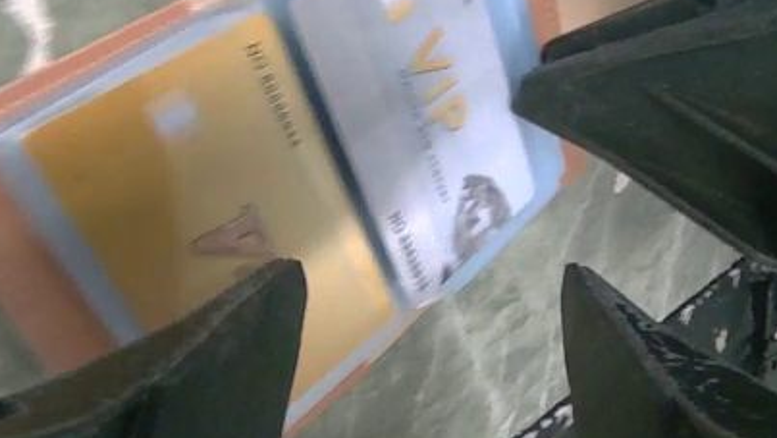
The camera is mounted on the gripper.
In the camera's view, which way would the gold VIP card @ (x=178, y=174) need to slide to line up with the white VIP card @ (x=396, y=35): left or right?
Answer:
right
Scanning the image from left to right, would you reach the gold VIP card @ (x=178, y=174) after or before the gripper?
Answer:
before
